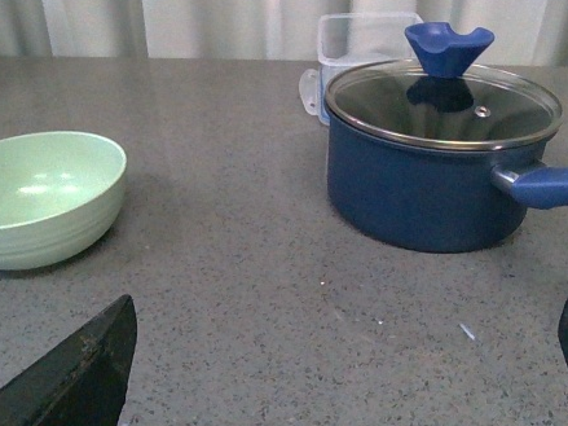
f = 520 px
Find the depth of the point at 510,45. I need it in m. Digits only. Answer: 0.720
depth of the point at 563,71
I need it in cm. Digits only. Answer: 70.5
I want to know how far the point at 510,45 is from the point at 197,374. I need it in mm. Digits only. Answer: 661
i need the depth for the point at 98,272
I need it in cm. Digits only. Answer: 35.5
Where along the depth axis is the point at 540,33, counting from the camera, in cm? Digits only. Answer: 71.1
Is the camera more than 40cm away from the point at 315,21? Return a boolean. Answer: True
